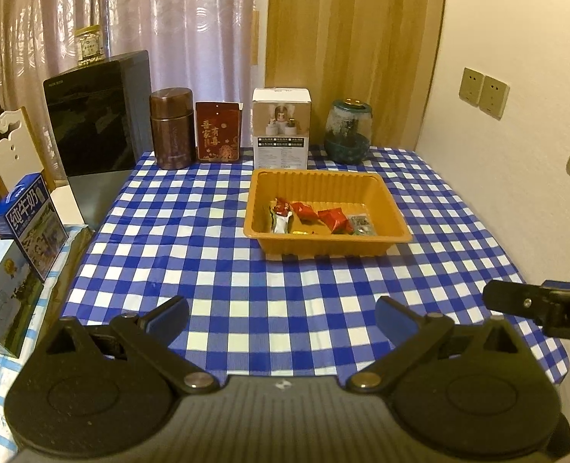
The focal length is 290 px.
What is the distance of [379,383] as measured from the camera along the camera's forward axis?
58 millimetres

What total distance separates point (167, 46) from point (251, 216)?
1.34 metres

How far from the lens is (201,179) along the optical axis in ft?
2.12

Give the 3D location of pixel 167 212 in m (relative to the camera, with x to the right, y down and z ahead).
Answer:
(-0.240, -0.038, 0.547)

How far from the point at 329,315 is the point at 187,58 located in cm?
150.1

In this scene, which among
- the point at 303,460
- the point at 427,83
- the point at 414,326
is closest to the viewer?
the point at 303,460

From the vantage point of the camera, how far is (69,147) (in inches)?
29.40

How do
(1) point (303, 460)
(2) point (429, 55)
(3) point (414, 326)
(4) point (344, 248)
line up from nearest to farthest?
1. (1) point (303, 460)
2. (3) point (414, 326)
3. (4) point (344, 248)
4. (2) point (429, 55)

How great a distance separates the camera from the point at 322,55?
2.099 ft

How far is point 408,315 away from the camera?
0.338ft

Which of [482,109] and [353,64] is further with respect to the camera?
[353,64]

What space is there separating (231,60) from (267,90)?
0.91m

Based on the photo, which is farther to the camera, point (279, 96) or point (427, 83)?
point (427, 83)

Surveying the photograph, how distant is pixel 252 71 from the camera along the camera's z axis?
1331 mm

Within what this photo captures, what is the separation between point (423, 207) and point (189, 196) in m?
0.54

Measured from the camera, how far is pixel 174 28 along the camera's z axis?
3.741 ft

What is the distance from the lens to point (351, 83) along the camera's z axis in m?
0.70

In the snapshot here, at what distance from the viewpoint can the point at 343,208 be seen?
591 millimetres

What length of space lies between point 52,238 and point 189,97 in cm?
67.0

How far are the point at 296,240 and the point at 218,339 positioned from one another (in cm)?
18.3

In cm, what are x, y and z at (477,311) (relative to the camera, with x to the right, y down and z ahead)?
(32.9, 13.8, 39.2)

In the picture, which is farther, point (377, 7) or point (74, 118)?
point (74, 118)

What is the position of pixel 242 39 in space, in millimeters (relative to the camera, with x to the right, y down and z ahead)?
(-216, -994, 1226)
